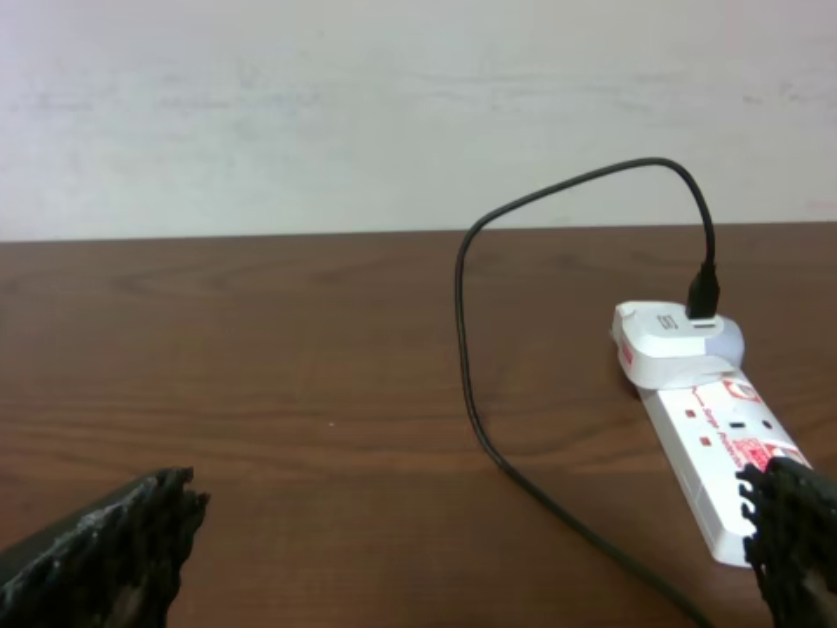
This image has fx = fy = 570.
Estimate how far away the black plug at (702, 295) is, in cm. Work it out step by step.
Physical span ≈ 3.5 cm
Opposite edges: (699, 318), (708, 264)
Span in pixels = √((708 - 699)² + (318 - 264)²) = 55 px
Distance from the camera = focal length × physical span / span in pixels = 570 × 3.5 / 55 = 36.3 cm
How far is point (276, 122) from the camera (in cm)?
56.2
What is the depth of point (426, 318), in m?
0.461
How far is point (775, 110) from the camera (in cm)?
55.4
